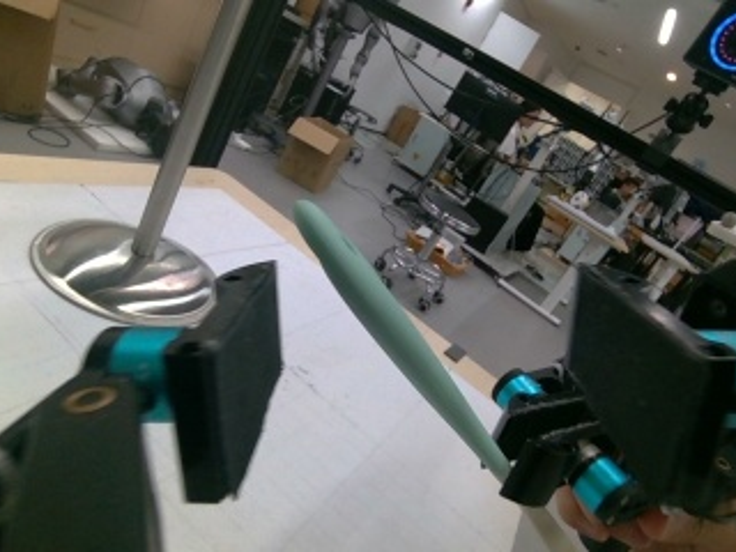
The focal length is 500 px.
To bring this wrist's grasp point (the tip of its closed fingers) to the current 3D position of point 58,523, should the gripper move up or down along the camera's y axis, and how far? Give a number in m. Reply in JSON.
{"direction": "down", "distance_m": 0.017}

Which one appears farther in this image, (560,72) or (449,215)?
(560,72)

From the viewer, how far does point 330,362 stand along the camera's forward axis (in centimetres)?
44.8

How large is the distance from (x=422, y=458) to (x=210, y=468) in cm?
35.1

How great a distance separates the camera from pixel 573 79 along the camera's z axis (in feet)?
13.47

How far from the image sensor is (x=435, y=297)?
2.44m

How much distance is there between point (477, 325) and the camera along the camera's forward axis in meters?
2.51

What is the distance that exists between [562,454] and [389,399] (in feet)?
1.02

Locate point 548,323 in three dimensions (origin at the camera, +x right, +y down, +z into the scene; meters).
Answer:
(1.156, 0.301, 3.169)

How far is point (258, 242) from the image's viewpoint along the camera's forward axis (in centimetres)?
57.9

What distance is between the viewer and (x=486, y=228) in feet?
11.23

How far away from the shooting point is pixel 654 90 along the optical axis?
386.2cm

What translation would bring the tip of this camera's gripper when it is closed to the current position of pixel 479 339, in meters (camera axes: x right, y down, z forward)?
(0.519, 0.295, 2.254)

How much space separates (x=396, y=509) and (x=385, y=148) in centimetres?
408.5

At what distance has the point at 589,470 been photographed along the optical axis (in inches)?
5.75

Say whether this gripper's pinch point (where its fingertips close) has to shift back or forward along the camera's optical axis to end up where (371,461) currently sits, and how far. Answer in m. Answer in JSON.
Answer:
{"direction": "forward", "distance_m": 0.253}

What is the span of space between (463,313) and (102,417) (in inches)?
99.71

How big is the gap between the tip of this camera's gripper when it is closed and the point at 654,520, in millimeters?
140

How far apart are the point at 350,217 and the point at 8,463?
276.8 centimetres

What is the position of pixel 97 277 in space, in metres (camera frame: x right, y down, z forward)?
(-0.201, 0.001, 0.372)

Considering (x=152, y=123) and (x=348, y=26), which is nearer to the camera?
(x=152, y=123)

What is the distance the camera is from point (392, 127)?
4270 millimetres

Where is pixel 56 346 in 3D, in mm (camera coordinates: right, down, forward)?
(-194, 44, 311)

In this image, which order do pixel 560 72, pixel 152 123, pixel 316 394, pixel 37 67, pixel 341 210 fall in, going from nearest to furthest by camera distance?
pixel 316 394 → pixel 37 67 → pixel 152 123 → pixel 341 210 → pixel 560 72

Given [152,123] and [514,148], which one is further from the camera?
[514,148]

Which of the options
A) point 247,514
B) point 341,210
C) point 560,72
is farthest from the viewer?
point 560,72

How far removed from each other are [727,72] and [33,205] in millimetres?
939
